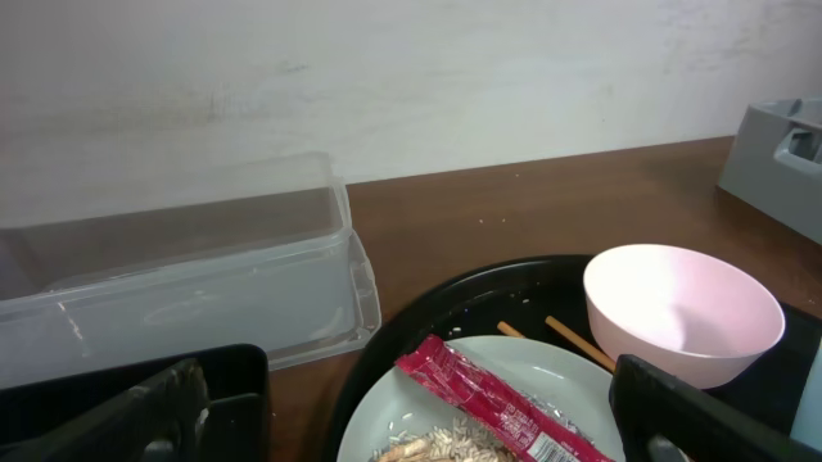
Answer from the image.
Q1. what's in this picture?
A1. a brown table against a pale wall, holding clear and black plastic containers, a grey container, and a round black tray with a pink bowl and a white plate that has rice-like grains and a shiny wrapper on it.

Q2. Operator question: is the bowl seen at (681, 315) to the gripper's left in this view?
A2. No

Q3. With respect to the gripper, is the wrapper seen at (501, 404) located on the left or on the right? Tell me briefly.
A3. The wrapper seen at (501, 404) lies to the gripper's right.

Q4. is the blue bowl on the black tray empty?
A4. the bowl on the tray is pink, not blue.

Q5. Along the approach axis, how far is the bowl seen at (681, 315) ahead of the jaws in centimeters? Round it. Answer in a sentence.
A5. The bowl seen at (681, 315) lies ahead of the gripper tips, along the gripper axis, by 20 cm.

Q6. Which way in the onboard image, up or down, gets the tool pointing at the wrapper seen at (501, 404)? Answer in a sentence.
A6. In the gripper's camera frame, the direction toward the wrapper seen at (501, 404) is down.

